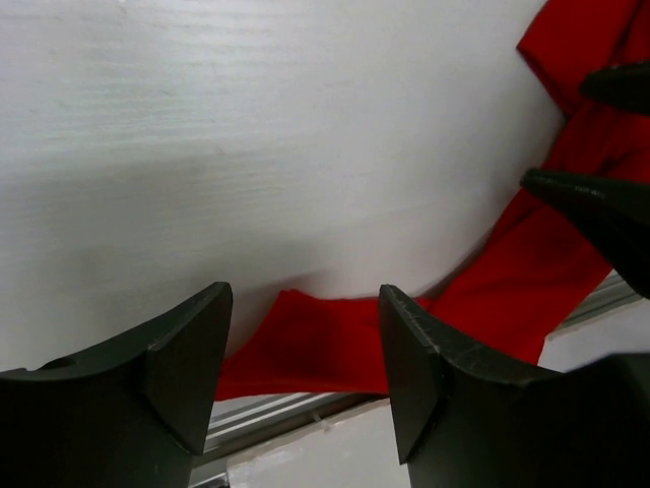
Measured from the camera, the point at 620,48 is 0.215 metres away.
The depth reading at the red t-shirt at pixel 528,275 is 0.231 metres.
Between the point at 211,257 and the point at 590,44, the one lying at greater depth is the point at 590,44.
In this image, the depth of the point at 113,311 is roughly 0.158 metres.
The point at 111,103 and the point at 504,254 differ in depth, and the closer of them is the point at 111,103.
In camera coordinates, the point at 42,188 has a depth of 0.132 metres.
